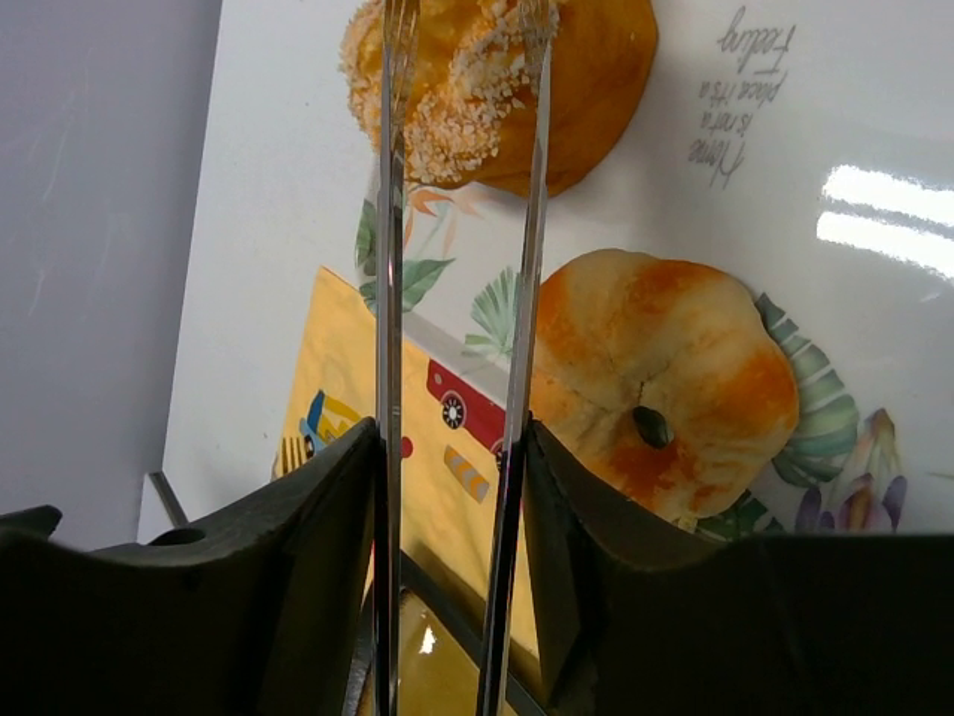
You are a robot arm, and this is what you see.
Q1. After exchanging the two side halves of this picture, would the right half contain the round bun seen at (665, 381)?
A1. No

Q2. To centre the round bun seen at (665, 381) in the next shot, should the wrist yaw right or left?
A2. Right

